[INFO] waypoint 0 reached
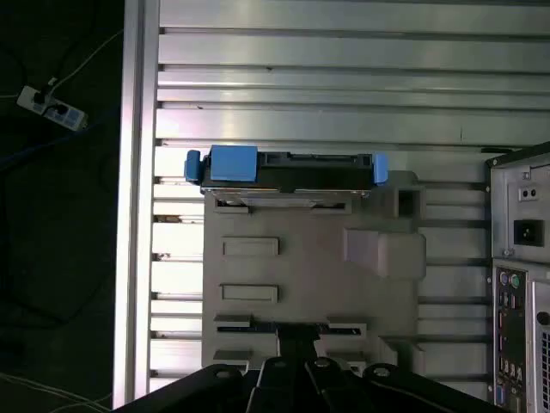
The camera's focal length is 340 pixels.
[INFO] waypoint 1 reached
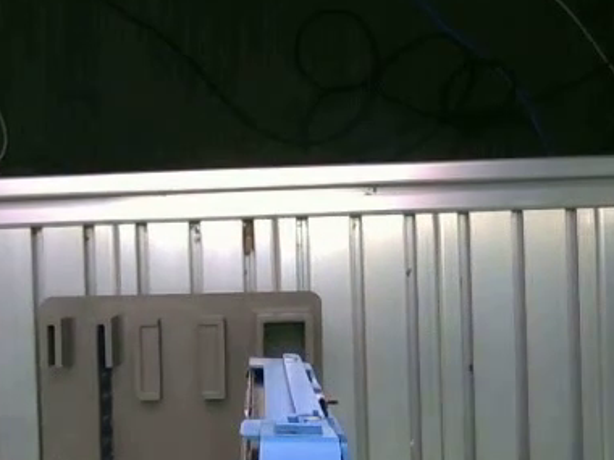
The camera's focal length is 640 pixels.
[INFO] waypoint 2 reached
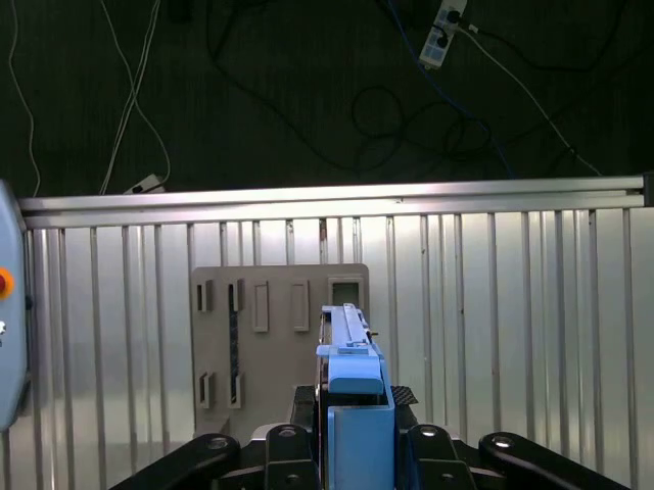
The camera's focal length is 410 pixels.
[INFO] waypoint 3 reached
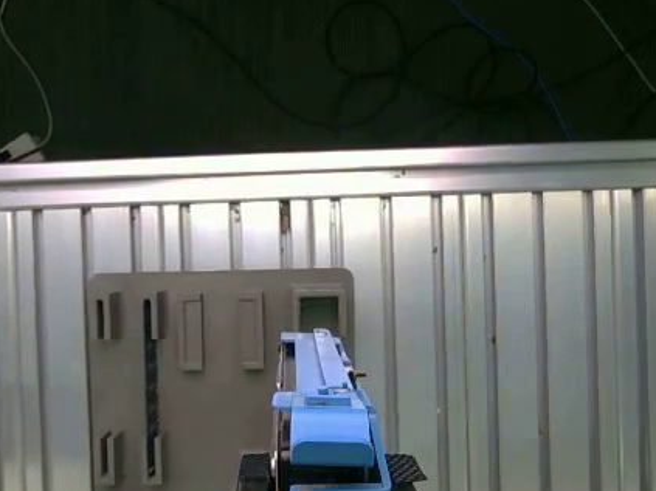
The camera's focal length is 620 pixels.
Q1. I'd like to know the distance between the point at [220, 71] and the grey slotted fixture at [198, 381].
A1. Roughly 98.7 centimeters

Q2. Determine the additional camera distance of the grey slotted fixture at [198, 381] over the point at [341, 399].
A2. Roughly 33.2 centimeters

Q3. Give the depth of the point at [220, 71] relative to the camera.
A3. Roughly 132.5 centimeters

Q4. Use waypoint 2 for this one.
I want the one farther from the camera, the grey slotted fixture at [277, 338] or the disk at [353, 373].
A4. The grey slotted fixture

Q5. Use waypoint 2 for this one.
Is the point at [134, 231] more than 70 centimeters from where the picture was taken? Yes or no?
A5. No

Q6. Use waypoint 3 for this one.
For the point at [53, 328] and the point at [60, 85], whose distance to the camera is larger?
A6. The point at [60, 85]

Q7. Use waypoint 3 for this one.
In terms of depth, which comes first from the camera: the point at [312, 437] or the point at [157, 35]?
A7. The point at [312, 437]

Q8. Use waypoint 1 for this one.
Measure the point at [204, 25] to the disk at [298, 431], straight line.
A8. Roughly 129.7 centimeters

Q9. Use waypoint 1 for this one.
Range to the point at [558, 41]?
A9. Roughly 138.4 centimeters

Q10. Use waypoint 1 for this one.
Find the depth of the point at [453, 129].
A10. Roughly 136.6 centimeters

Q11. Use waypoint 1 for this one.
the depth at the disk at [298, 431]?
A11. Roughly 14.5 centimeters

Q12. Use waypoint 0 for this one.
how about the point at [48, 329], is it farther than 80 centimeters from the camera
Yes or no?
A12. Yes

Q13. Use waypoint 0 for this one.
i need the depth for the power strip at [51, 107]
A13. Roughly 117.4 centimeters

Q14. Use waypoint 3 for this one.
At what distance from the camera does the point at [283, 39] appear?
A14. Roughly 132.9 centimeters

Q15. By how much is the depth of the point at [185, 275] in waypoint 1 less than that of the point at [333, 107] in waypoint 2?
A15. 85.2 centimeters

